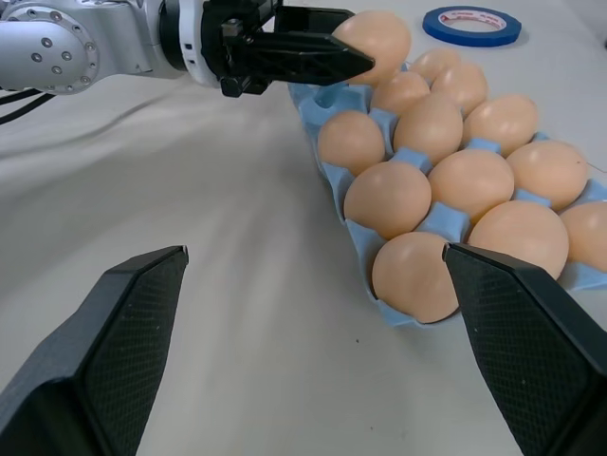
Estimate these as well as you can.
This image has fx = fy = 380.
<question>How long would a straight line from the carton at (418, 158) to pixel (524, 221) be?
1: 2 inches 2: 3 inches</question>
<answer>2: 3 inches</answer>
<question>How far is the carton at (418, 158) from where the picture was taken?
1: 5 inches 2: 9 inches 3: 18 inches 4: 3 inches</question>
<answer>2: 9 inches</answer>
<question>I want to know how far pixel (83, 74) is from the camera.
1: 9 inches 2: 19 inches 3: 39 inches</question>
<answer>1: 9 inches</answer>
